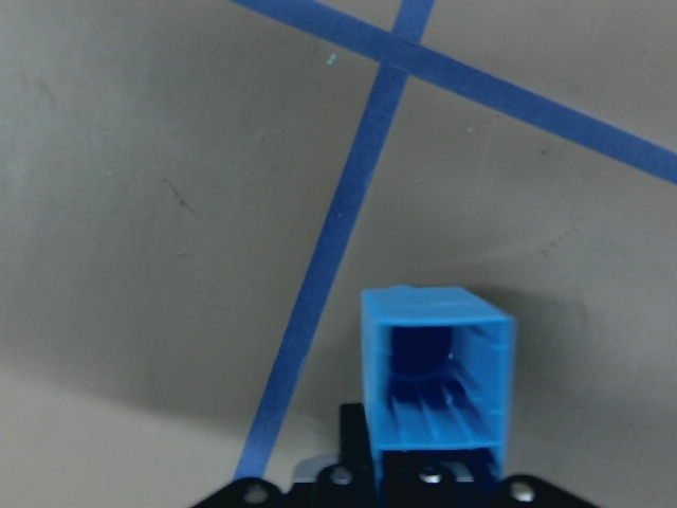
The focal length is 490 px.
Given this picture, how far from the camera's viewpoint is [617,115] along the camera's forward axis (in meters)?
0.170

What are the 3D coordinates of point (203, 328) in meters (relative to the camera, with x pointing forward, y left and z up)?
(0.169, 0.047, -0.025)

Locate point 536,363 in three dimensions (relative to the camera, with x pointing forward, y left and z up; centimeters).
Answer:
(18.0, -7.2, -3.9)

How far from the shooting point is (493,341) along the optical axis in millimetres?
143

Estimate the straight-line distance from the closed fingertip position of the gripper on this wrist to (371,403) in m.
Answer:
0.022

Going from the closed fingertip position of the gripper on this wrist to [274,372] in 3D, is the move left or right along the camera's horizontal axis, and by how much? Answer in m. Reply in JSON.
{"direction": "left", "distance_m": 0.036}

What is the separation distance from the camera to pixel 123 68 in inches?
6.18

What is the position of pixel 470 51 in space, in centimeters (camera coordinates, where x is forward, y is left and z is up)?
(16.4, -4.3, 6.8)

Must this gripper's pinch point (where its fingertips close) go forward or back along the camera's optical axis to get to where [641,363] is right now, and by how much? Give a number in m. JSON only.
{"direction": "forward", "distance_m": 0.022}

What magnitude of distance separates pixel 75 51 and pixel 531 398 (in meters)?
0.196

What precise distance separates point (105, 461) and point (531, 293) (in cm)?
16.2

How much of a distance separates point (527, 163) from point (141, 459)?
171 millimetres

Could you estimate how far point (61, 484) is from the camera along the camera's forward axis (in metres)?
0.172

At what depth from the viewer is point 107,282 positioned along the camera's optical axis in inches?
6.50

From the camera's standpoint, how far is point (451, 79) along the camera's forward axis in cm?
16.4

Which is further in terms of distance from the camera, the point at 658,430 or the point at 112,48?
the point at 658,430

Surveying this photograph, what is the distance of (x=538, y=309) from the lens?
0.580 ft

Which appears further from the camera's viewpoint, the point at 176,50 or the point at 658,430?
the point at 658,430

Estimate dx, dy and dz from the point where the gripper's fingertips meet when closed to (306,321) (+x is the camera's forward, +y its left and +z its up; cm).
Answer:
(1.1, 2.5, 3.5)

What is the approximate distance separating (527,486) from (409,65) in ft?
0.419

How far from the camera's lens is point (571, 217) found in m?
0.173

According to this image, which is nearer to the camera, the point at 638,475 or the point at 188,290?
the point at 188,290

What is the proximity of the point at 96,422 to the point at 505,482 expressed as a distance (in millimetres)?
136

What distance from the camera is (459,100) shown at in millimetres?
166

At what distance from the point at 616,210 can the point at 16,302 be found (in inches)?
8.23
